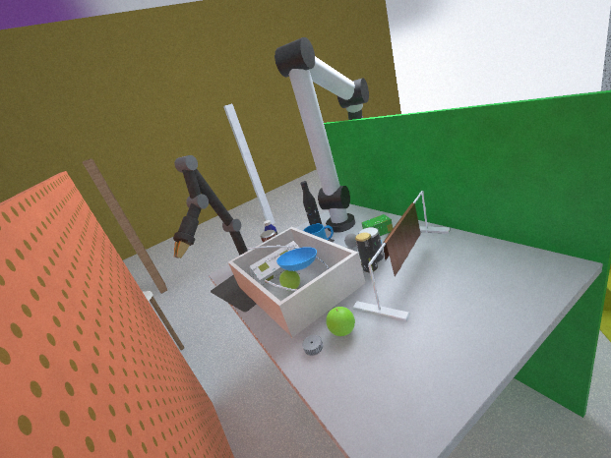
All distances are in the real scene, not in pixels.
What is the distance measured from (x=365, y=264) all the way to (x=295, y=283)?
0.806 ft

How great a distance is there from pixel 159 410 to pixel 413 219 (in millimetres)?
875

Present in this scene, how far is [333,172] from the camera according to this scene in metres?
1.281

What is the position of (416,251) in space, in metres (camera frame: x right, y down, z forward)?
(0.396, 0.079, 1.078)

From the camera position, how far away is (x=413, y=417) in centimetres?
59.3

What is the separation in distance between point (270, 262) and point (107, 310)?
569mm

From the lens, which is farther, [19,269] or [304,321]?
[304,321]

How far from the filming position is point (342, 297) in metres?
0.952

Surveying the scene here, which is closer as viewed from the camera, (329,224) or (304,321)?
(304,321)

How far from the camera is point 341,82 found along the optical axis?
1.250 m

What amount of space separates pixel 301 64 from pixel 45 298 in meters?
1.011

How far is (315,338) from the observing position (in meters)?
0.817

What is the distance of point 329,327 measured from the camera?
0.808 m

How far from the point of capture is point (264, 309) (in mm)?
1002

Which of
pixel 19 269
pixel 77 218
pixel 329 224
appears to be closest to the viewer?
pixel 19 269

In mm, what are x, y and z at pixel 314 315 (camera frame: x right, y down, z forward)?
(27, 259, 900)

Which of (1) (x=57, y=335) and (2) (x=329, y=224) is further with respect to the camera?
(2) (x=329, y=224)

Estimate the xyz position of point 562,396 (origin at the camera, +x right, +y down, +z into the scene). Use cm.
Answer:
(91.6, 59.8, 108.5)

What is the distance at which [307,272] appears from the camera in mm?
1143

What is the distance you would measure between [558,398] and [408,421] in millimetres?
914

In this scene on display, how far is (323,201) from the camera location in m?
1.343

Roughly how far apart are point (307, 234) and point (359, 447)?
715 millimetres

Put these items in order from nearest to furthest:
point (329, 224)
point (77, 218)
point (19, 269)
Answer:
point (19, 269)
point (77, 218)
point (329, 224)
